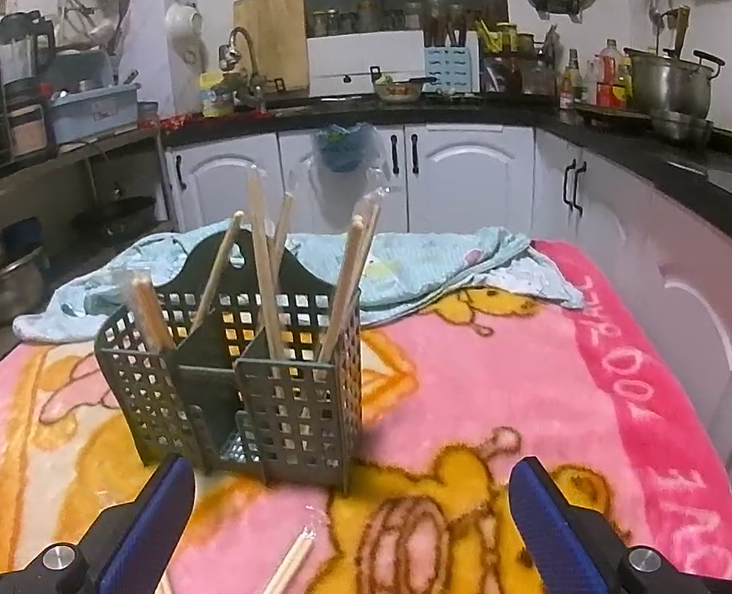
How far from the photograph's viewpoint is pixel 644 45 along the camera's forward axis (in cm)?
140.1

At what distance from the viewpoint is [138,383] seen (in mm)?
293

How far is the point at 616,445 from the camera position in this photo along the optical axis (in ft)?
1.027

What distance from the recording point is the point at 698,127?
2.226 feet

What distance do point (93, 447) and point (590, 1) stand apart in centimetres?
217.2

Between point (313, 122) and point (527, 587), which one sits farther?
point (313, 122)

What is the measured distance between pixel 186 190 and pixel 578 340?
1485mm

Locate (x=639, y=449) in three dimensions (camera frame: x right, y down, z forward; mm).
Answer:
(216, 113, 306)

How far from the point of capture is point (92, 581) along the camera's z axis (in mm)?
62

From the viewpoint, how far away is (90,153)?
1.106 meters

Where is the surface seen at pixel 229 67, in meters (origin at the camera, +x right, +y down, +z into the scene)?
(-0.509, -0.885, 1.577)

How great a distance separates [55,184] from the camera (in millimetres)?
1395

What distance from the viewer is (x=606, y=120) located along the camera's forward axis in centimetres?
91.5

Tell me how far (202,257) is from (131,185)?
1.512 metres

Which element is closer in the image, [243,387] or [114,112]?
[243,387]

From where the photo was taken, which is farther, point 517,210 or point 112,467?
point 517,210

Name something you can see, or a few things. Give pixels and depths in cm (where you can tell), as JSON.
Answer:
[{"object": "pink cartoon blanket", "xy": [508, 374], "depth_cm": 41.0}, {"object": "dark green slotted utensil caddy", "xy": [235, 386]}, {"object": "pale blue cloth", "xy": [432, 260], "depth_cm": 60.1}]

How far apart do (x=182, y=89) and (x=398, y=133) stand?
102.1 centimetres
